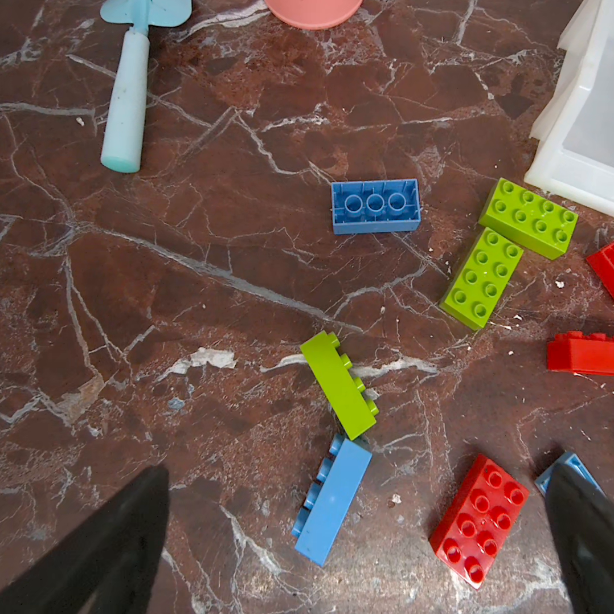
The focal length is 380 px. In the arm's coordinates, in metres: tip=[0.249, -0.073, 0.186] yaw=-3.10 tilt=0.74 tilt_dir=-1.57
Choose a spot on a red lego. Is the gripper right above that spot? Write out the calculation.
Red lego: at (479, 515)
Spot straight below the gripper: (343, 428)
Error right in the picture ≈ 0.086 m
Error up in the picture ≈ -0.051 m
Picture right, in the arm's axes = (cos(yaw), sin(yaw)) = (cos(-3.10), sin(-3.10)) = (-0.999, -0.042)
Picture up, in the arm's axes = (-sin(yaw), cos(yaw)) = (0.042, -0.999)
Move = error right × picture right + error up × picture up = 0.086 × (-0.999, -0.042) + (-0.051) × (0.042, -0.999) = (-0.088, 0.047) m
Target = tip + move = (0.249, -0.073) + (-0.088, 0.047) = (0.161, -0.026) m
Length of the move = √((-0.088)² + 0.047²) = 0.100 m
Lined up (within 0.02 m)? 0.100 ≥ 0.02, so no
